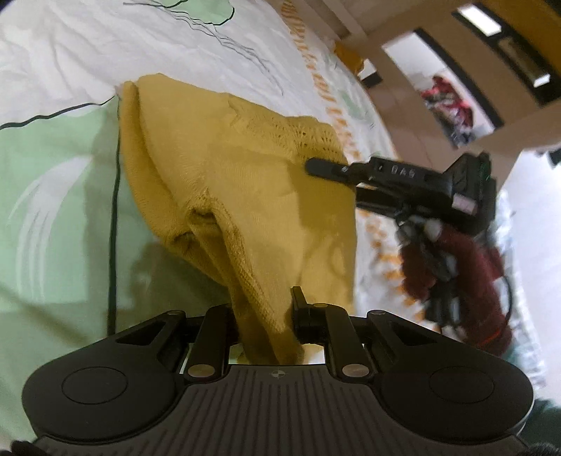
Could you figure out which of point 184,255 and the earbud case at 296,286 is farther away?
I can't see the earbud case here.

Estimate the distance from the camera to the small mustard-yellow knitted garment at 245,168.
The small mustard-yellow knitted garment at 245,168 sits about 187 millimeters away.

